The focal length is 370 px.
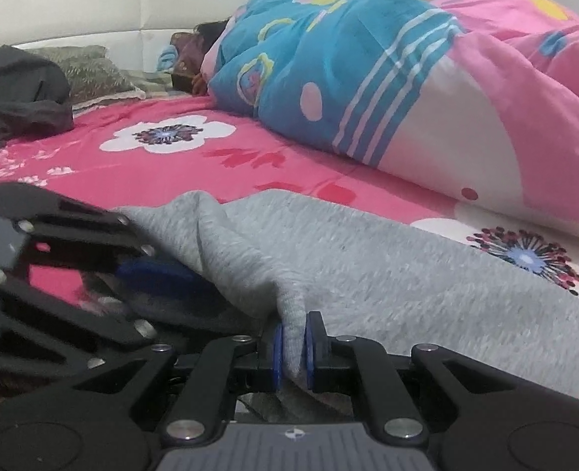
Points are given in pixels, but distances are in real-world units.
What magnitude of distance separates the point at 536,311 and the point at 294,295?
181mm

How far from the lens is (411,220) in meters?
0.400

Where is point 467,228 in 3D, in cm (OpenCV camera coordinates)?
(20.0, -0.8, 38.7)

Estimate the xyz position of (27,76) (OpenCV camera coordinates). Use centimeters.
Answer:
(-62.5, -37.6, 66.5)

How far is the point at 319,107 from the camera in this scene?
51.8 cm

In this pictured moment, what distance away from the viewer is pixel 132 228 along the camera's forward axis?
17.8 cm

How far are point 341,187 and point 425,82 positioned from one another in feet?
0.556

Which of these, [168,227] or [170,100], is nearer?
[168,227]

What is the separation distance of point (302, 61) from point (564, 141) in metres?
0.404

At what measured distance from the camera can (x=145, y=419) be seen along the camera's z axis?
2.55 inches

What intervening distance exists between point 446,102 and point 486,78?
0.182 feet

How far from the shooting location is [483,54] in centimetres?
32.4

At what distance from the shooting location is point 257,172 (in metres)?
0.503

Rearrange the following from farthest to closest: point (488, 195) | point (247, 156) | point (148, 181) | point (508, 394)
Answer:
point (247, 156), point (148, 181), point (488, 195), point (508, 394)

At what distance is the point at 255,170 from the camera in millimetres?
515

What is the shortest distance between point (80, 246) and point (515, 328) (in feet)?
0.809

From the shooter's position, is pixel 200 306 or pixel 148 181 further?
pixel 148 181

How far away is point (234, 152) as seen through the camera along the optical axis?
22.92 inches

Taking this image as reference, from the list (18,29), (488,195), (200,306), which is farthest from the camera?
(18,29)

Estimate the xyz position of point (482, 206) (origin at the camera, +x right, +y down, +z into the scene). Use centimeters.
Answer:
(23.0, -3.5, 40.3)

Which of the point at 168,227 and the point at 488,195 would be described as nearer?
the point at 168,227

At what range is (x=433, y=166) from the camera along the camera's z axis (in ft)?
1.367

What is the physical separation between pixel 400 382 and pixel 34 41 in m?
1.285
